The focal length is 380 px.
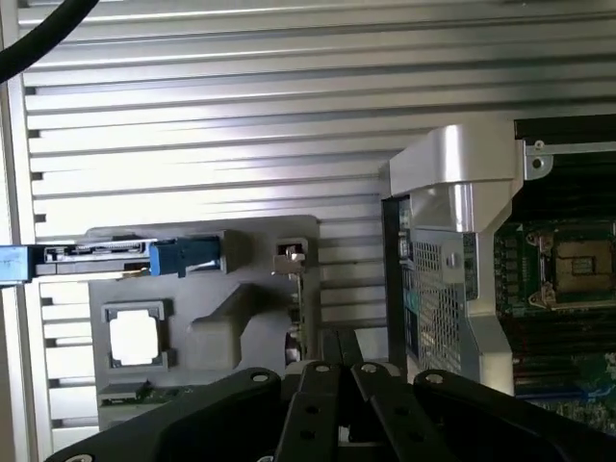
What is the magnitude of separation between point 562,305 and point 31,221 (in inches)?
19.89

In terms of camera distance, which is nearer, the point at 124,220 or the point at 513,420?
the point at 513,420

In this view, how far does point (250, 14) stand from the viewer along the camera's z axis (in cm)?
35.2

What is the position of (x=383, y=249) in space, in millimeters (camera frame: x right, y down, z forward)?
(72, 14, 359)

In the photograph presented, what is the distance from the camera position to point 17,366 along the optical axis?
1.180ft

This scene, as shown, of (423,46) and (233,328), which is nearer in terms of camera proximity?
(233,328)

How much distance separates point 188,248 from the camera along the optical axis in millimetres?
238

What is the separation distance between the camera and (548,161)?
193 mm

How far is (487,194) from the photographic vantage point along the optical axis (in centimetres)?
19.4

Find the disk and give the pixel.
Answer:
(96, 252)

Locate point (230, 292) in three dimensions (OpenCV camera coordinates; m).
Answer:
(-0.071, 0.053, 0.351)

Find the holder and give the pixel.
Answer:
(250, 308)

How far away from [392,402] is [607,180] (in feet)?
1.21

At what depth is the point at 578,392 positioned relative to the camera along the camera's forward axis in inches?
13.48

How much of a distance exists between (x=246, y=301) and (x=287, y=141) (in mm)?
154

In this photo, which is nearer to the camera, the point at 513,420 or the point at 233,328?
the point at 513,420

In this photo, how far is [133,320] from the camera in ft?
1.11

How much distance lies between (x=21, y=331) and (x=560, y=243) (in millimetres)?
515

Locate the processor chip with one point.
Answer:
[135, 339]

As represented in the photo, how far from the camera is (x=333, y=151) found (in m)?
0.36

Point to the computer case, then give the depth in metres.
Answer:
(452, 192), 0.202 metres
